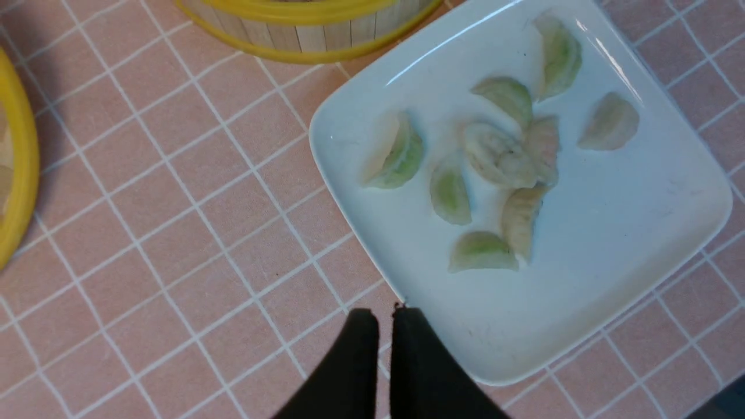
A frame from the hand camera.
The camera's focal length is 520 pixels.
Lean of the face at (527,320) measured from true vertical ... 84 degrees
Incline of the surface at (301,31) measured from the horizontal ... 90 degrees
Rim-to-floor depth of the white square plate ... 16 mm
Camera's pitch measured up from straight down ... 8 degrees
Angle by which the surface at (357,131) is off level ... 18 degrees
